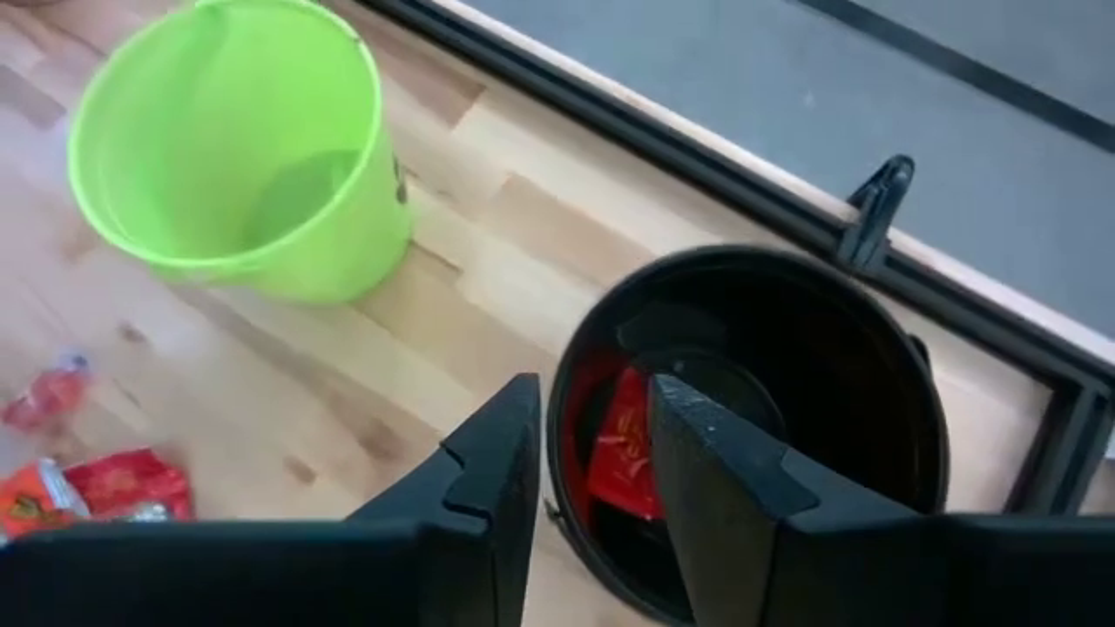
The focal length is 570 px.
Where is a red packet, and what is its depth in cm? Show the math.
Location: (129, 479)
Edge pixels: (68, 482), (188, 484)
Apparent size = √((188 − 68)² + (484 − 482)²) = 120 px
Actual size ≈ 6.8 cm
Distance from the camera = focal length × actual size ÷ apparent size = 570 × 6.8 ÷ 120 = 32.3 cm
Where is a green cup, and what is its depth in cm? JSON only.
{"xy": [237, 180], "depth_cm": 35.5}
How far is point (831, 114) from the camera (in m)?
1.321
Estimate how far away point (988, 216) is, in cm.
123.1
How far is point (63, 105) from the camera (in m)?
0.406
